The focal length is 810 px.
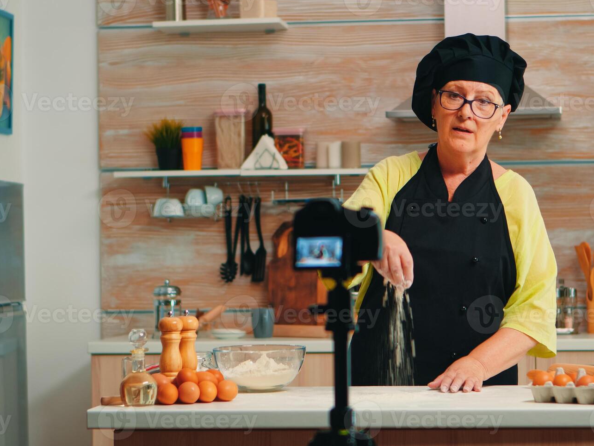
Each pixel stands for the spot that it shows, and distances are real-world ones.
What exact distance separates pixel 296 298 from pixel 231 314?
35cm

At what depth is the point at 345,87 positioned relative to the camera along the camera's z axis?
145 inches

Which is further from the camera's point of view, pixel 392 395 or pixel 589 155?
pixel 589 155

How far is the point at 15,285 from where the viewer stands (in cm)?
336

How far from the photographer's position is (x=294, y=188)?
373 centimetres

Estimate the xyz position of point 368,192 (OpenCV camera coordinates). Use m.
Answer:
(0.17, -0.07, 1.94)

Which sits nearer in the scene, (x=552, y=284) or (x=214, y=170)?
(x=552, y=284)

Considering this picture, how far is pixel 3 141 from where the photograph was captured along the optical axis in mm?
3690

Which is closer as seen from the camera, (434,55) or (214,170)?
(434,55)

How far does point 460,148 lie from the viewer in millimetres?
1900

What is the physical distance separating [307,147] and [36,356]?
5.23ft

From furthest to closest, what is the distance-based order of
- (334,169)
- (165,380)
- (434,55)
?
1. (334,169)
2. (434,55)
3. (165,380)

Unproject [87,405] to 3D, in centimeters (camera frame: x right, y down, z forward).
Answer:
(-97, 84, 380)

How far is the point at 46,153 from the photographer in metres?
3.87

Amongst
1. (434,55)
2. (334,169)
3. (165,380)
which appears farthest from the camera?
(334,169)

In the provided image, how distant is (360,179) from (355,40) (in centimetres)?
63

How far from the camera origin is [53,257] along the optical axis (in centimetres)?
386

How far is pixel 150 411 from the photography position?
145 cm

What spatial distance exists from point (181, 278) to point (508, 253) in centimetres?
217

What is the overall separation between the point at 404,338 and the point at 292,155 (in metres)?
1.77

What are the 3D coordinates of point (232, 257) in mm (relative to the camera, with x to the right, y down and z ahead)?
(-295, 156, 3709)

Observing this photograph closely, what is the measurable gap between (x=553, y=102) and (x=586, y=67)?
0.23m

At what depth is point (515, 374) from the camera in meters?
1.99
